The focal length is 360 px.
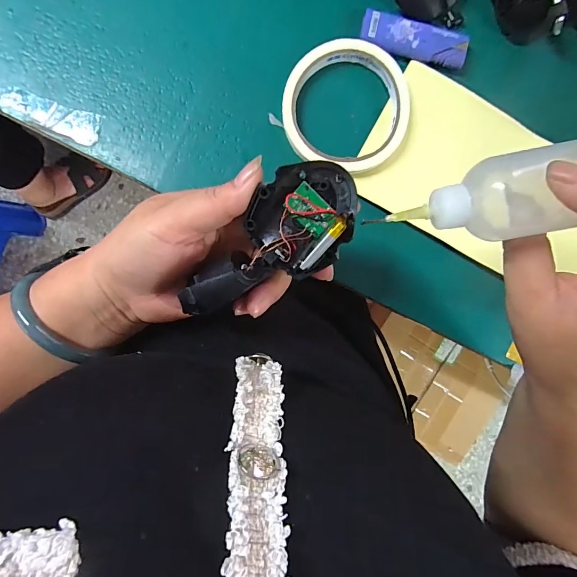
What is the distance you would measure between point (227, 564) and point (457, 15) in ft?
1.213

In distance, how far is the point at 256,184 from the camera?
18.9 centimetres

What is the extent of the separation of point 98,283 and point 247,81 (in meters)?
0.188

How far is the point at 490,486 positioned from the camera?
0.301 m

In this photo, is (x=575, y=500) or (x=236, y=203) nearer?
(x=236, y=203)

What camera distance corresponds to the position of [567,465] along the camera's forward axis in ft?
0.714

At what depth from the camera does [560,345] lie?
17.3cm

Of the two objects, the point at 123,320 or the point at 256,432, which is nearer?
the point at 256,432

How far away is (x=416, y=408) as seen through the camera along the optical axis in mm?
902

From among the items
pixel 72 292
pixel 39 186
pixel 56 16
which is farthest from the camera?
pixel 39 186

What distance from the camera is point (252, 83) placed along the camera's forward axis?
0.279m

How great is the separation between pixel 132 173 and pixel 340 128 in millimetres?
165

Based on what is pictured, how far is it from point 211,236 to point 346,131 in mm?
147

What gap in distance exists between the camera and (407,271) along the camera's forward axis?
29.5 centimetres

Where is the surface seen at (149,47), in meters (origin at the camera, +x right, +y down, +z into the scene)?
(-0.104, -0.180, 0.273)

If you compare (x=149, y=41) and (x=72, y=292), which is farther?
(x=149, y=41)

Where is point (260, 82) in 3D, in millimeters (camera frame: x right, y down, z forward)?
(-21, -157, 279)

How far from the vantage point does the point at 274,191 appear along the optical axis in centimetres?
19.0

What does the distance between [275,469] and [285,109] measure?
0.243m

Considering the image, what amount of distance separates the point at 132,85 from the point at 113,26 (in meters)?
0.044

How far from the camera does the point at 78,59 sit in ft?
0.886

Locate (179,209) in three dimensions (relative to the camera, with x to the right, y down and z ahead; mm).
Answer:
(-57, -41, 188)

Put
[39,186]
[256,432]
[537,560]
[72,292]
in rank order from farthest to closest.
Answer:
[39,186]
[537,560]
[72,292]
[256,432]
